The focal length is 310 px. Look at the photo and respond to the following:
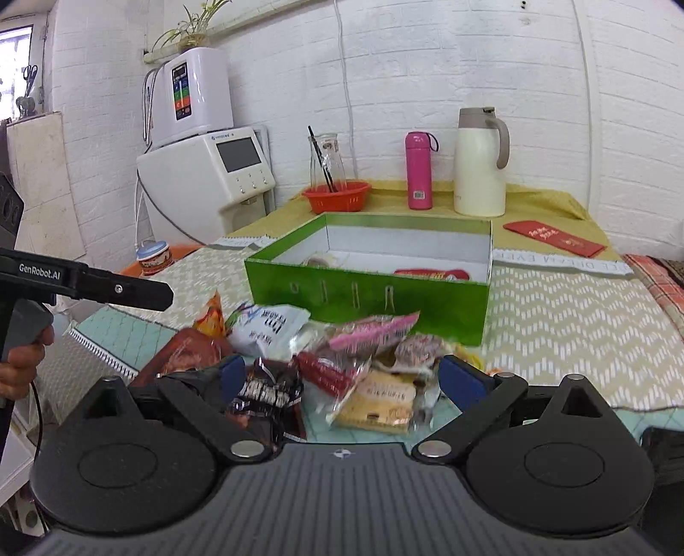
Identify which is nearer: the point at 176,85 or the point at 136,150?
the point at 176,85

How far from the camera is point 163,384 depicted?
0.258 feet

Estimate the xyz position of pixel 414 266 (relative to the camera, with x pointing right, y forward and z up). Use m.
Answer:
(0.106, 0.472, 0.018)

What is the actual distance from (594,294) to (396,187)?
62.0 cm

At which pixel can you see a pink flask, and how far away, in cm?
(419, 175), 75.7 cm

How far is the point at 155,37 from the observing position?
857mm

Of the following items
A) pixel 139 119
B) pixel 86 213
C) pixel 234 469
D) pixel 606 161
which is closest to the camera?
pixel 234 469

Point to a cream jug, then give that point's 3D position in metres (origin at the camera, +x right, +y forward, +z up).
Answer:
[478,162], at (0.305, 0.644, 0.262)

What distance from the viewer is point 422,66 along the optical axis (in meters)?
0.687

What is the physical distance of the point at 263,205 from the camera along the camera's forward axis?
105.0 cm

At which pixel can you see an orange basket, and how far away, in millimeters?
(337, 198), 765 millimeters

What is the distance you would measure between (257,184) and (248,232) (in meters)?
0.253

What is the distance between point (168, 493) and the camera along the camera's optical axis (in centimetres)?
3.7

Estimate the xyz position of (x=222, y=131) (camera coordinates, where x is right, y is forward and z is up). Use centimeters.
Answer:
(-37.7, 86.5, 45.7)

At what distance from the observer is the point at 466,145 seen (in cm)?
65.3

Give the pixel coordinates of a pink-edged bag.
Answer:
(376, 331)

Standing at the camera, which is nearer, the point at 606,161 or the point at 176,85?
the point at 606,161

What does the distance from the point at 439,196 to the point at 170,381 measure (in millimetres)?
838

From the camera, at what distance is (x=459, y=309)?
28.0 cm

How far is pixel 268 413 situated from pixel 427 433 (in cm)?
11.7

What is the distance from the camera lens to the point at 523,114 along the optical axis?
0.638m

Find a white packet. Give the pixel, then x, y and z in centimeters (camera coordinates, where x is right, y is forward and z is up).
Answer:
[269, 329], at (-7.6, 31.7, -5.2)
